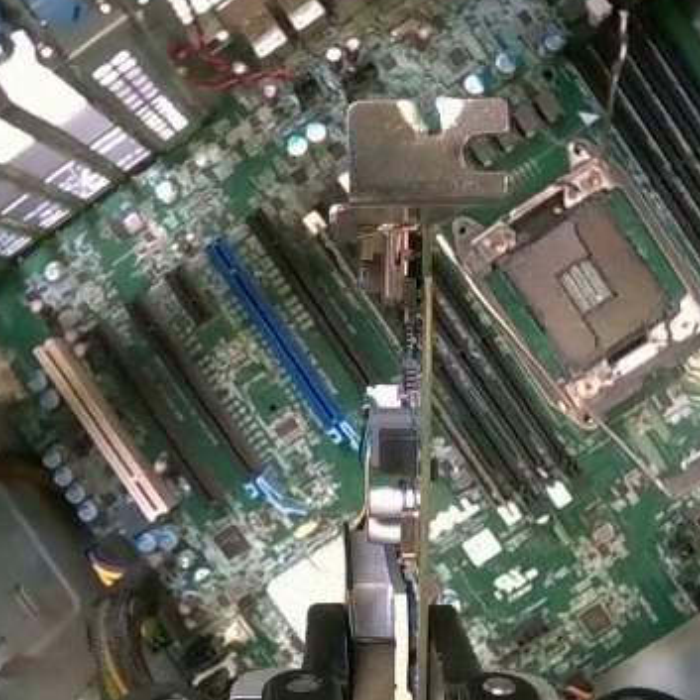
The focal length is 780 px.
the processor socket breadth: 7.5 cm
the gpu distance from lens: 14.4 cm
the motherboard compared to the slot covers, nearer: The slot covers
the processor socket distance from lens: 31.5 cm
